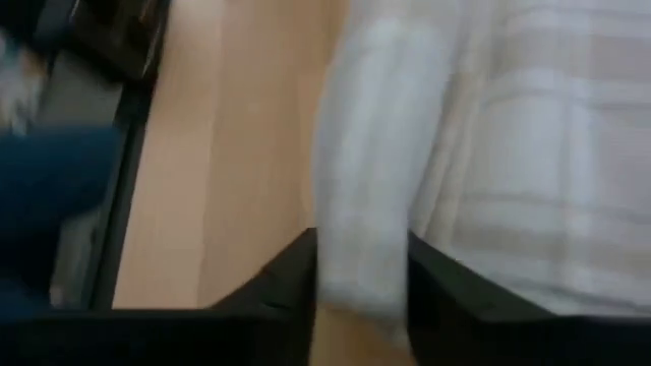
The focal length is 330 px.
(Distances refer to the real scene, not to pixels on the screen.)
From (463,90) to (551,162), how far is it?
0.042 m

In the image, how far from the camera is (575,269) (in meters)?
0.098

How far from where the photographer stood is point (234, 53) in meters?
0.188

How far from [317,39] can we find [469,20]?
0.073m

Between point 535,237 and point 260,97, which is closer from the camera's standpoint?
point 535,237

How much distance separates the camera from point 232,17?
7.91 inches

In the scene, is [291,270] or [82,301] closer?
[291,270]

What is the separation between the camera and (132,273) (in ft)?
0.495

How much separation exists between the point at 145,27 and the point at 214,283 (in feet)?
0.525

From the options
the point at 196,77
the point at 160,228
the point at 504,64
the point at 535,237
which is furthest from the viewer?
the point at 196,77

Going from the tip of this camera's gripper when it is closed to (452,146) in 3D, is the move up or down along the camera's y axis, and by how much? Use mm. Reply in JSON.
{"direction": "up", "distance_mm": 33}

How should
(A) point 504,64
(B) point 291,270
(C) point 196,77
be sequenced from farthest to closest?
(C) point 196,77 > (A) point 504,64 > (B) point 291,270

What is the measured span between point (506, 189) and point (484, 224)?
0.048ft

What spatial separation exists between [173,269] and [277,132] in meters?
0.077

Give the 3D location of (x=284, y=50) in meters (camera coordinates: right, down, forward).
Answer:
(-0.023, -0.072, 0.177)

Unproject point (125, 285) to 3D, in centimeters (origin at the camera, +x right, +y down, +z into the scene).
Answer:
(-9.3, 4.6, 15.0)

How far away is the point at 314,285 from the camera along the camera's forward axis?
3.30 inches

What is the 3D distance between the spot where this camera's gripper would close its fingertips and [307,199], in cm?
3.7

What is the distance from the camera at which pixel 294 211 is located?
138 millimetres

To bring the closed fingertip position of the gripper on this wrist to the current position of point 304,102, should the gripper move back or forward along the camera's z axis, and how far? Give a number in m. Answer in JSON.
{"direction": "forward", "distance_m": 0.049}

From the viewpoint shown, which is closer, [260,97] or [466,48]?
[466,48]

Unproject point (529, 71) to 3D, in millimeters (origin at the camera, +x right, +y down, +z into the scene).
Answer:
(77, -44, 126)

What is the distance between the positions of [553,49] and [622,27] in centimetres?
2.4

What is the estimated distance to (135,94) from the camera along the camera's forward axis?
194mm

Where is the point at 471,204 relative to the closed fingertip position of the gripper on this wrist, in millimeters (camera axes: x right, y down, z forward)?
(38, -12, 2)

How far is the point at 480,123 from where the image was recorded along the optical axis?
0.125m

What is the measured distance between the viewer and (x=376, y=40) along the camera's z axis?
0.376 feet
